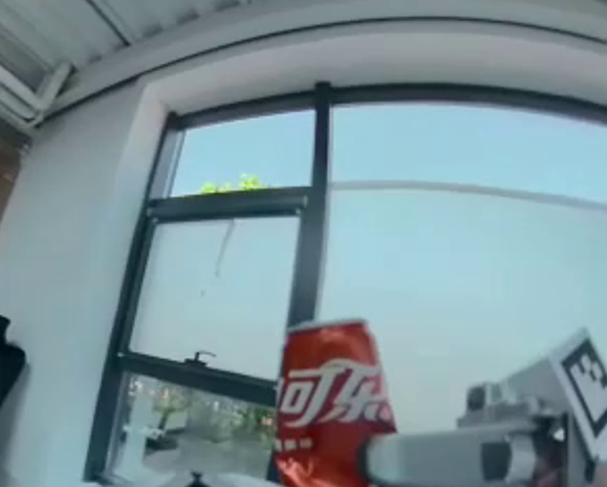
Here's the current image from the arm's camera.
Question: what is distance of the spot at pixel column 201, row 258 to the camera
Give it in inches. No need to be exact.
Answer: 55 inches

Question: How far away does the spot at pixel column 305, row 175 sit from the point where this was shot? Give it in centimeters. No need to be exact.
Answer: 151 centimeters

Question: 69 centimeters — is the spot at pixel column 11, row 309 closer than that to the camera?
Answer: no

